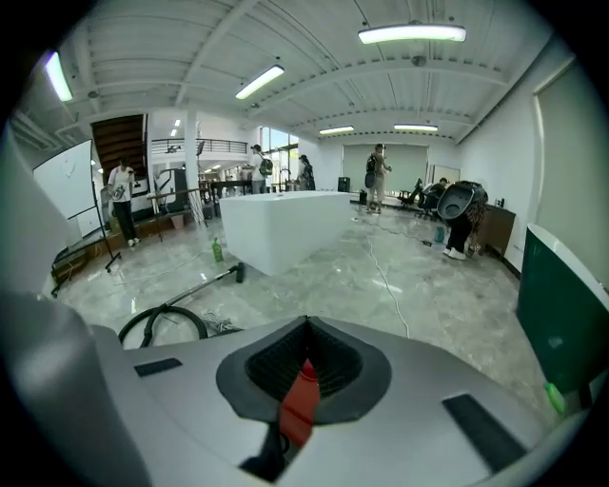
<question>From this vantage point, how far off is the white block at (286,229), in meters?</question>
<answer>1.046</answer>
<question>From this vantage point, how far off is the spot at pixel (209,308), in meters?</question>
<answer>0.775</answer>
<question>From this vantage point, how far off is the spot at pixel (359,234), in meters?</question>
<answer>2.063</answer>
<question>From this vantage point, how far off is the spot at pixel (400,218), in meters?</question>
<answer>3.355</answer>
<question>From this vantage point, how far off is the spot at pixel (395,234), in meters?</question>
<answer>2.133</answer>
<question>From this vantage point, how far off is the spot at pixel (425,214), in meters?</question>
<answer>3.523</answer>
